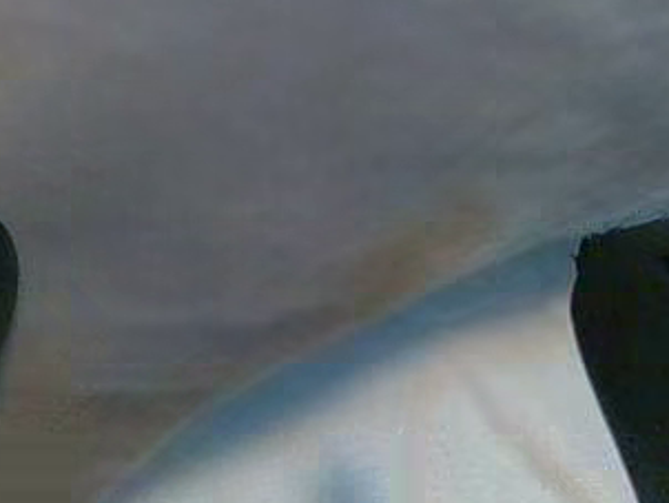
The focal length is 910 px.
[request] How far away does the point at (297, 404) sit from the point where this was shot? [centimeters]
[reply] 20.4 centimeters.
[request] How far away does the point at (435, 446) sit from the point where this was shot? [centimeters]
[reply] 21.0 centimeters.
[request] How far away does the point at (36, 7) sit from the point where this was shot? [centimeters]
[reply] 10.5 centimeters.
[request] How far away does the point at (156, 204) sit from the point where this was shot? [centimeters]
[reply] 12.0 centimeters.
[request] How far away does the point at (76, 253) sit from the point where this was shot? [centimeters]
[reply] 12.0 centimeters.
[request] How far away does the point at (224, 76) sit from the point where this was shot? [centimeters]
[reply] 11.5 centimeters.
